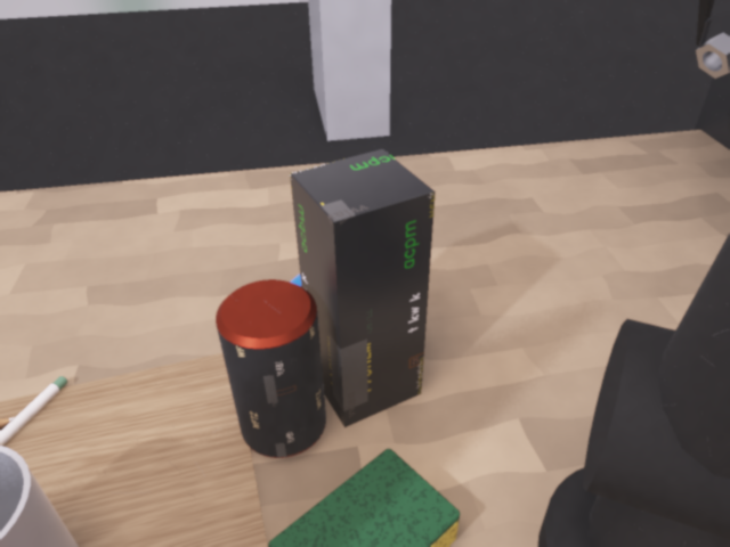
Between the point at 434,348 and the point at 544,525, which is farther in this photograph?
the point at 434,348

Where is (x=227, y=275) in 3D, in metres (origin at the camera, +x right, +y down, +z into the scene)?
(-0.142, 0.002, 0.614)

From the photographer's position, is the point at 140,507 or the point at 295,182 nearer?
the point at 295,182

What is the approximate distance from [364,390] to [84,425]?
0.725 ft

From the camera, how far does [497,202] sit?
0.718 metres

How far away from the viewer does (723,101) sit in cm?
81.7

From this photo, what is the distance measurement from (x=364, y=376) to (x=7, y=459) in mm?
227

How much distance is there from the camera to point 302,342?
37.5 cm

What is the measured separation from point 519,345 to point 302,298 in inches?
9.05

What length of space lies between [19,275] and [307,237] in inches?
15.41

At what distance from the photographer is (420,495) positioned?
0.381 m

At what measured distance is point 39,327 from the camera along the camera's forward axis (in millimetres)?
556

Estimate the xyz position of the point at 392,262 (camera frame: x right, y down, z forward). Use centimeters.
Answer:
(1.8, -0.7, 38.5)

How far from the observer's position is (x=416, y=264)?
1.302ft

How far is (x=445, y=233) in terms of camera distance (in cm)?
66.9

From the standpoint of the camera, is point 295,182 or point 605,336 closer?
point 295,182

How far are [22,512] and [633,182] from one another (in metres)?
0.722

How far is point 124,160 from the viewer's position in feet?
8.040

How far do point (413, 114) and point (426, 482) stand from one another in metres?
2.544

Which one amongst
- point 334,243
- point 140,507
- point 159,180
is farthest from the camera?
point 159,180

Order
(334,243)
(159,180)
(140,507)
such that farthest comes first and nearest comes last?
(159,180) > (140,507) > (334,243)

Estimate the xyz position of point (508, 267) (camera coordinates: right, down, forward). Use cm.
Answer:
(14.9, -0.7, 61.8)

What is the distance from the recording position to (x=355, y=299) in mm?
387
